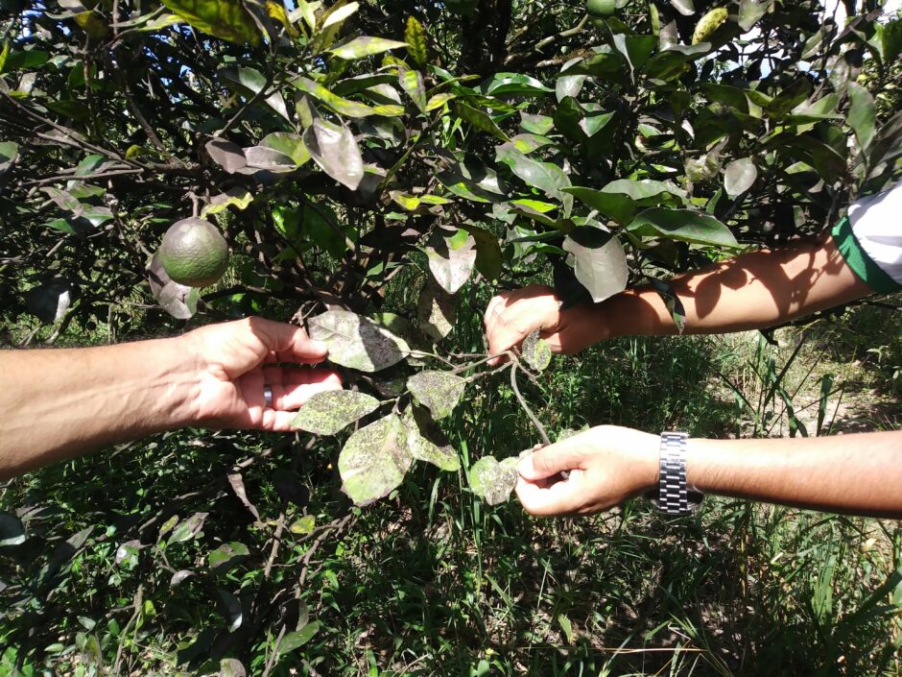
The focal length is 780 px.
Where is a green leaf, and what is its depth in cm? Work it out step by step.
Position in the image: (682, 227)
Endpoints: (632, 220), (735, 238)
Size in pixels = √((735 - 632)² + (238 - 220)²) = 105 px
True size ≈ 7.9 cm
Distance from the camera = focal length · true size / size in pixels = 780 · 7.9 / 105 = 58.7 cm
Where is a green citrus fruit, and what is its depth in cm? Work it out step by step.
Position in the image: (194, 253)
Endpoints: (167, 230), (222, 276)
Size in pixels = √((222 - 167)² + (276 - 230)²) = 72 px
True size ≈ 5.6 cm
Distance from the camera = focal length · true size / size in pixels = 780 · 5.6 / 72 = 60.7 cm
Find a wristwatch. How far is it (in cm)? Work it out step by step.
Position in the image: (675, 476)
Endpoints: (672, 432), (678, 514)
Size in pixels = √((678 - 672)² + (514 - 432)²) = 82 px
True size ≈ 7.3 cm
Distance from the camera = focal length · true size / size in pixels = 780 · 7.3 / 82 = 69.4 cm
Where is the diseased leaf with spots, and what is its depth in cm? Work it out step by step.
Position in the image: (357, 341)
Endpoints: (307, 323), (403, 358)
Size in pixels = √((403 - 307)² + (358 - 323)²) = 102 px
True size ≈ 8.7 cm
Distance from the camera = focal length · true size / size in pixels = 780 · 8.7 / 102 = 66.5 cm
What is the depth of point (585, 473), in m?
0.690
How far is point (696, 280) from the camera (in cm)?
83.4
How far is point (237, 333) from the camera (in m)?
0.761
